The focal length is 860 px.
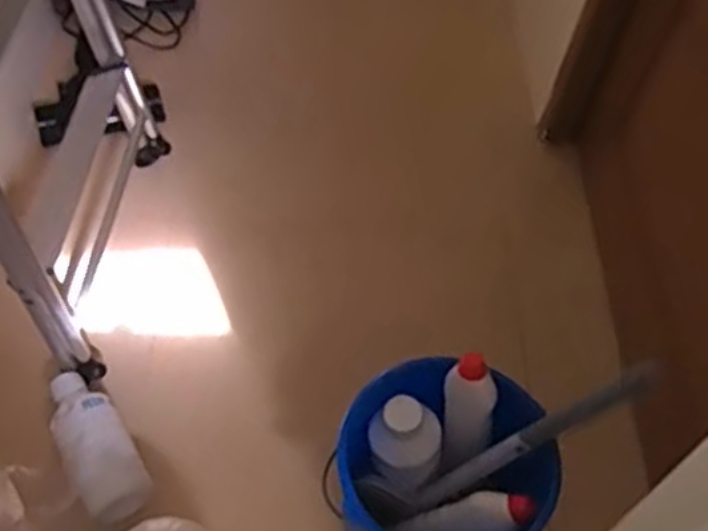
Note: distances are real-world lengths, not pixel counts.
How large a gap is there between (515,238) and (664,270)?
26.4cm

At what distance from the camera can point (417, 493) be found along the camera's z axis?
1103mm

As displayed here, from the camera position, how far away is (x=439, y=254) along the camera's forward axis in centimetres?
164.8

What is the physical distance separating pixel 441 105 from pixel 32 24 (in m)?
0.758

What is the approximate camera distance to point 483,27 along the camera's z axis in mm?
1641

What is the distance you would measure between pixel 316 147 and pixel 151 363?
0.593 m

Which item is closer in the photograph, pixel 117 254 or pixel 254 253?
pixel 117 254

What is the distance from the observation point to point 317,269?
164.1 cm

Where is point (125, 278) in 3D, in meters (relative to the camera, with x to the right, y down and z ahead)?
(-0.370, 0.022, 1.374)

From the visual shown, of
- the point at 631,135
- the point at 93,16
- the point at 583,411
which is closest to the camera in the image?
the point at 583,411

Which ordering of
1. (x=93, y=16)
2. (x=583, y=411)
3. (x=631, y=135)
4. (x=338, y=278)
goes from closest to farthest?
(x=583, y=411) < (x=93, y=16) < (x=631, y=135) < (x=338, y=278)

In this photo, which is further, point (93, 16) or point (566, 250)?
point (566, 250)

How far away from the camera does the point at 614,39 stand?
1448 millimetres

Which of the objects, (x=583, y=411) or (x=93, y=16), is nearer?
(x=583, y=411)

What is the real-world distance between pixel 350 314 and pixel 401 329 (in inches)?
3.85

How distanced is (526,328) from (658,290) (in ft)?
0.776

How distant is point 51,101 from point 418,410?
3.057 feet

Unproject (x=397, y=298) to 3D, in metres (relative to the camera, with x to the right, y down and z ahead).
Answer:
(0.081, 0.063, 1.633)

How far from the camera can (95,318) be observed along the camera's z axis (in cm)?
133.4

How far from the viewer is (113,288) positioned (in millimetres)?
1365

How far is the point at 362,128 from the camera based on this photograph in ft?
5.526

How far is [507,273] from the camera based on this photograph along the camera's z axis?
5.306 ft

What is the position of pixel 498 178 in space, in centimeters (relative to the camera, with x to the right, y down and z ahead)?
(27.3, -16.4, 164.6)
